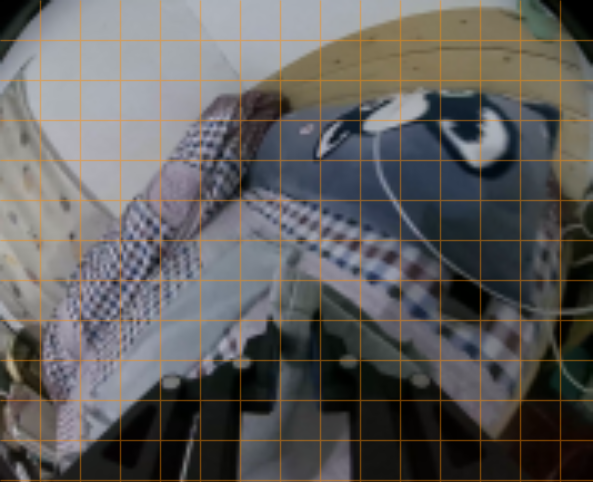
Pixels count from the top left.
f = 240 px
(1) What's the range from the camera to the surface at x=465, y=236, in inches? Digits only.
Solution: 9.4
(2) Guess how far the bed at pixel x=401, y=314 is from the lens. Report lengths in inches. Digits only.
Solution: 11.9
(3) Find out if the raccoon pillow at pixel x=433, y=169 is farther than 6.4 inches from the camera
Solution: yes
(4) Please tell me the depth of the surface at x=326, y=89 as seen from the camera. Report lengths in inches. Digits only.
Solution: 28.0
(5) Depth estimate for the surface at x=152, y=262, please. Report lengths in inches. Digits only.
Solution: 30.9
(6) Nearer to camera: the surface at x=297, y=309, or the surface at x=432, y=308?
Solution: surface at x=297, y=309
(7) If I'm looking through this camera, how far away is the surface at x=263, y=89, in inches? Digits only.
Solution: 39.2
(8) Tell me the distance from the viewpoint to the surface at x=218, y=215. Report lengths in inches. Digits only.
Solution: 35.9
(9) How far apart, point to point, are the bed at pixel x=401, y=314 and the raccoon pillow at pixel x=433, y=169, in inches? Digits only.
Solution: 8.0
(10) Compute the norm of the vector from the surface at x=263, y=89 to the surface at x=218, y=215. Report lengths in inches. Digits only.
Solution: 26.5
